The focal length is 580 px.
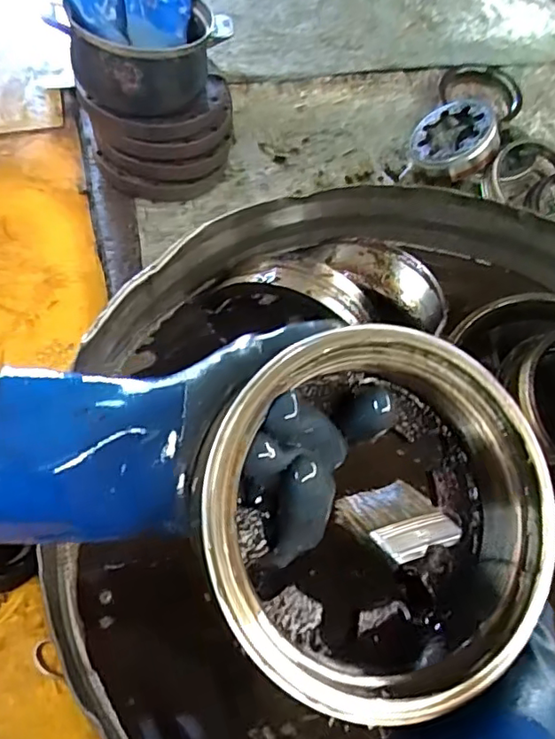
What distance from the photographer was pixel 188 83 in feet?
3.106

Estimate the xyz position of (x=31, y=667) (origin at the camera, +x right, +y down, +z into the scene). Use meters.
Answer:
(-0.298, 0.362, 0.706)

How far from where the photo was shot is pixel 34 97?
118.1 centimetres

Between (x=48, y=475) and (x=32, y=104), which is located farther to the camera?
(x=32, y=104)

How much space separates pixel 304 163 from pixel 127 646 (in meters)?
0.937

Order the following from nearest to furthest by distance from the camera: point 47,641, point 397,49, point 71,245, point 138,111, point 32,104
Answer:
point 47,641
point 138,111
point 71,245
point 32,104
point 397,49

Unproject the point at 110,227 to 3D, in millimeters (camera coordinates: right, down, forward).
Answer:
(-293, -250, 1022)

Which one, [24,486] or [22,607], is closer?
[24,486]

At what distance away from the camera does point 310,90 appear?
1.182 meters

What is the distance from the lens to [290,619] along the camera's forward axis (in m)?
0.272

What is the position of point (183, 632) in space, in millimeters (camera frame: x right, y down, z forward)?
(-83, 232, 513)

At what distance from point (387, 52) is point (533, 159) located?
18.10 inches

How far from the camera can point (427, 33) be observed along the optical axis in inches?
54.72

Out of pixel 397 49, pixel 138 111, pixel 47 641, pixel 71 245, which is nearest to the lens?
pixel 47 641

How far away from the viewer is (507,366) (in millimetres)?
543

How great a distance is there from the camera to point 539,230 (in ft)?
1.843

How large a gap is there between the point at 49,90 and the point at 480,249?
0.978m

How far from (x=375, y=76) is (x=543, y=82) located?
0.358 meters

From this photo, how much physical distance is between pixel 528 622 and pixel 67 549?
1.073 feet

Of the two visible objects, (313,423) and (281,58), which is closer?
(313,423)

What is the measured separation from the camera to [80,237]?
102.8 centimetres

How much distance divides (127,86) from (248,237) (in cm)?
47.1

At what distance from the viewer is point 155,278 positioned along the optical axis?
0.521m
